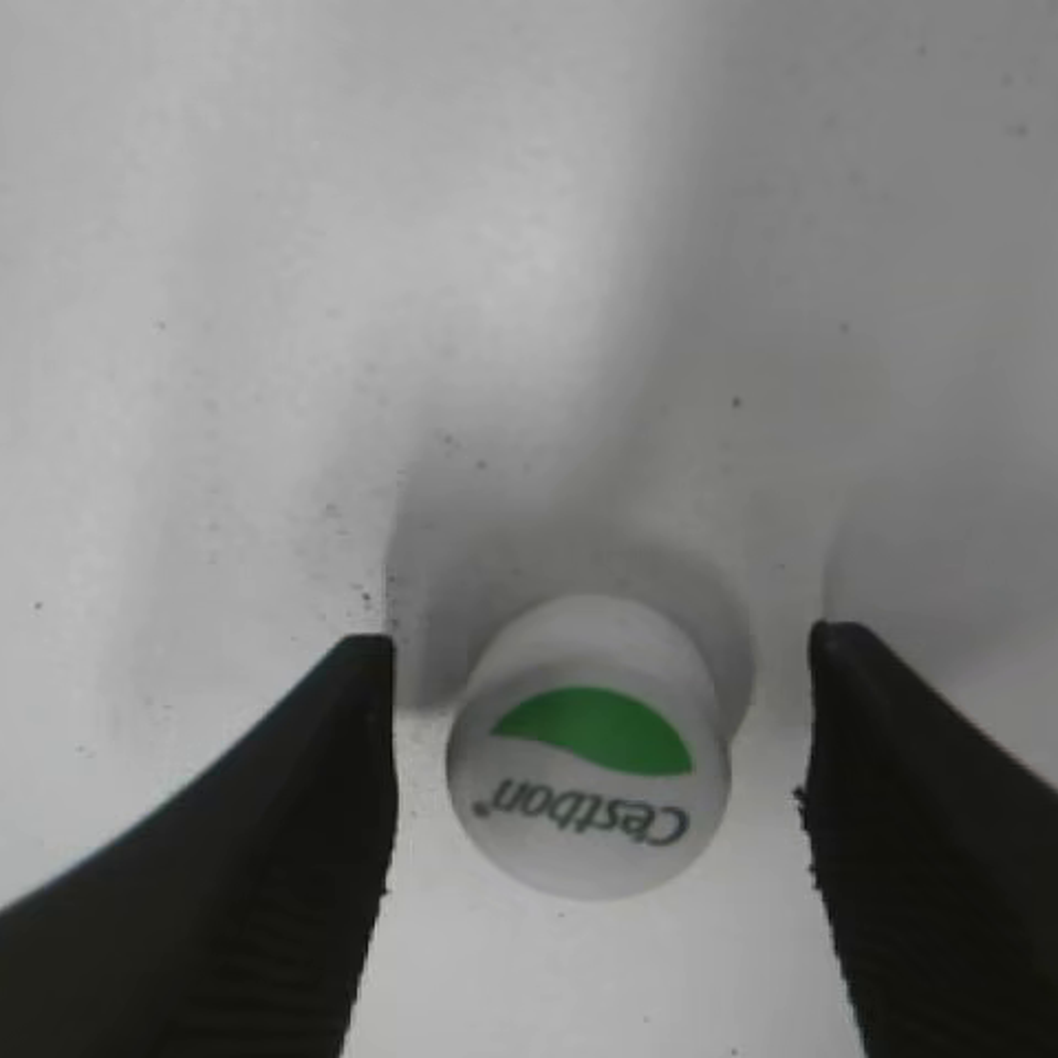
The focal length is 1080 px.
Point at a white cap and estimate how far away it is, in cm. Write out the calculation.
Location: (589, 772)
Edges: (588, 596), (588, 900)
Apparent size = 900 − 596 = 304 px
Physical size ≈ 3.3 cm
Depth = focal length × physical size / apparent size = 1080 × 3.3 / 304 = 11.7 cm
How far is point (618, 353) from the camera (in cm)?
11.4
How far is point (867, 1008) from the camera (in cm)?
10.1
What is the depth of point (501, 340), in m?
0.115
